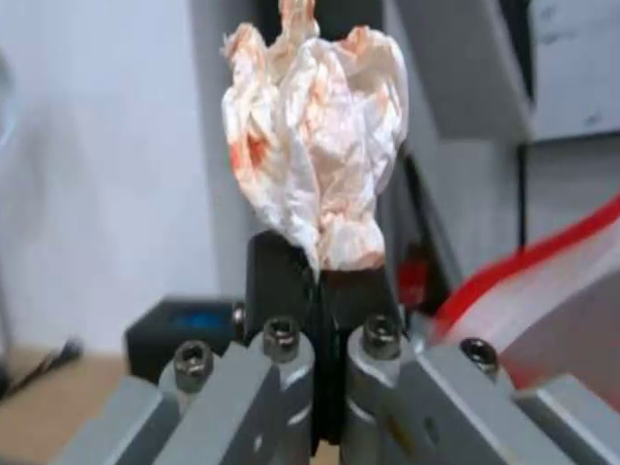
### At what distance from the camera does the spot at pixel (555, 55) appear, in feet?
about 7.8ft

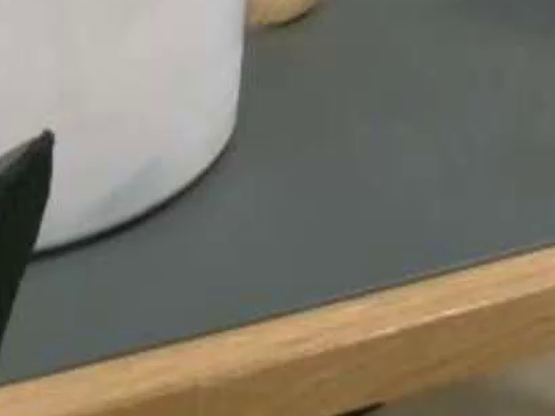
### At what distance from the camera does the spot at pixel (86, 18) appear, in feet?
about 0.7ft

